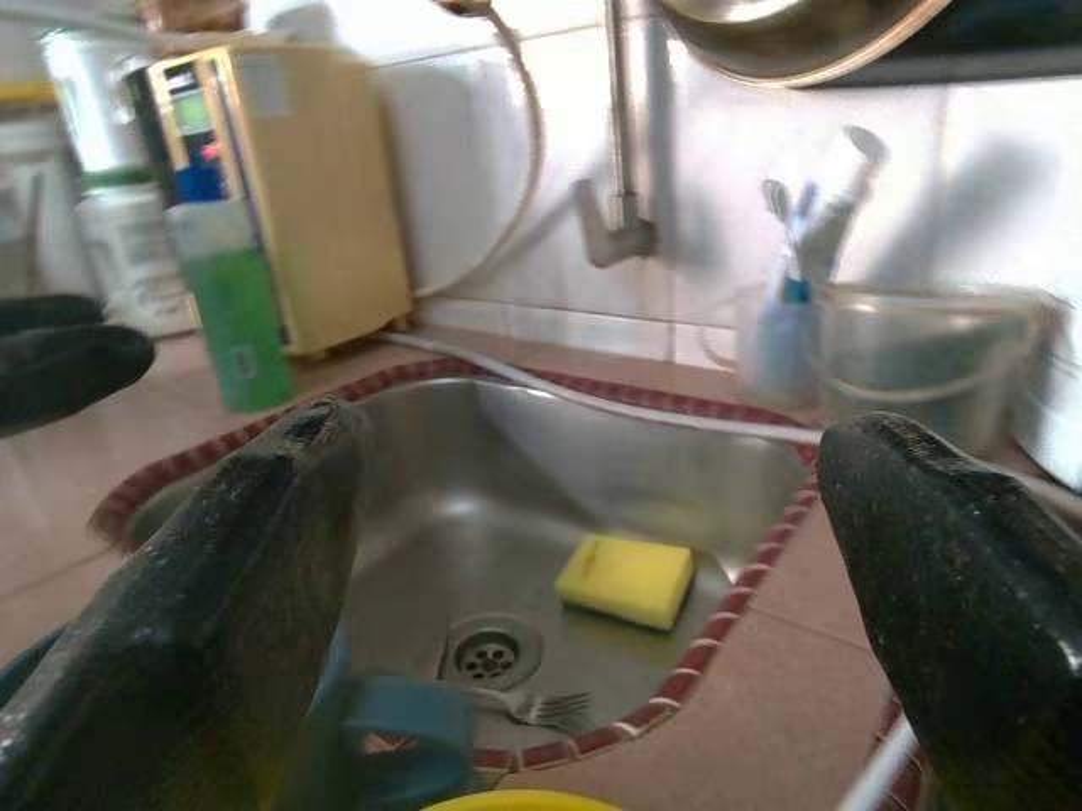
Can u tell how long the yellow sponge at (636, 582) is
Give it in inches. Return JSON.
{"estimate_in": 3.7}

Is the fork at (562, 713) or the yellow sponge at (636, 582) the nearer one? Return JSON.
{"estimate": "fork"}

